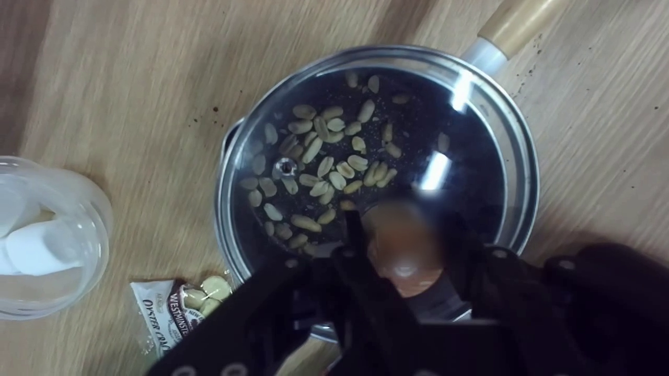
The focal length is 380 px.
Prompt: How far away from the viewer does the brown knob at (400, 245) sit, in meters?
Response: That's 0.147 m.

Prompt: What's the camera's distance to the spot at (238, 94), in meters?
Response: Depth: 0.257 m.

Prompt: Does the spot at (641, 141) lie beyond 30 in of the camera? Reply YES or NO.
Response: NO

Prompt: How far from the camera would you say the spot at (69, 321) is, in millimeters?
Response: Somewhere near 307 mm.

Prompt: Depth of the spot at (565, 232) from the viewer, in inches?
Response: It's 12.7 in away.

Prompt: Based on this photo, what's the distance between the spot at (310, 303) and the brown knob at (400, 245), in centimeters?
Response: roughly 4.6 cm

